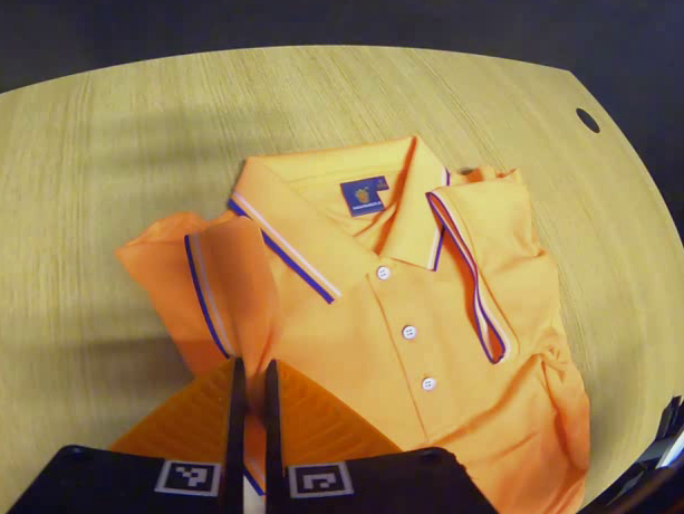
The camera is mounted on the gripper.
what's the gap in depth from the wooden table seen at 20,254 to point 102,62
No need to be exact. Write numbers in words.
seven centimetres
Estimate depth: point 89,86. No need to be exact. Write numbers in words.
twenty-five centimetres
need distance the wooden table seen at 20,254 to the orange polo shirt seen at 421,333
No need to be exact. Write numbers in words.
thirty centimetres
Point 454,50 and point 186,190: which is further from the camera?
point 454,50
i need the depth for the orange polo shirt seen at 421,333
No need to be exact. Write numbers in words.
twenty-four centimetres
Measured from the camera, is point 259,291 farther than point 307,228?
no
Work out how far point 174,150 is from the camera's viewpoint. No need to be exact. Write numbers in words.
twenty-five centimetres
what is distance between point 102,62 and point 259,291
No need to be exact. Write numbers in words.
thirty-three centimetres
